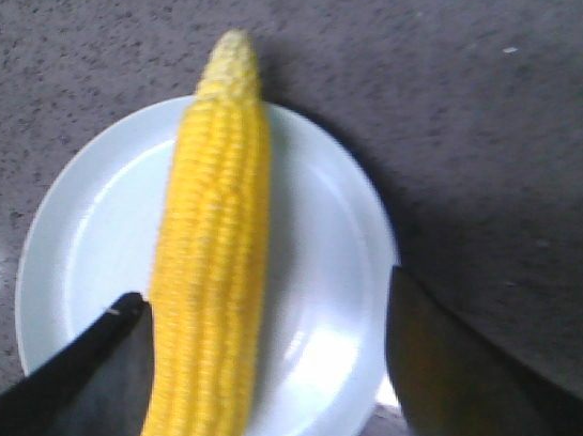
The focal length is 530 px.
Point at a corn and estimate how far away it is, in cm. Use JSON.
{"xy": [209, 269], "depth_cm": 19.8}
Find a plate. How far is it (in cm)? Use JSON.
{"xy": [88, 251], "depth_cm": 26.7}
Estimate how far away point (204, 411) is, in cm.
19.8
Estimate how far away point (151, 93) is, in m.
0.273
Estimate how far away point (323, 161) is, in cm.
23.1
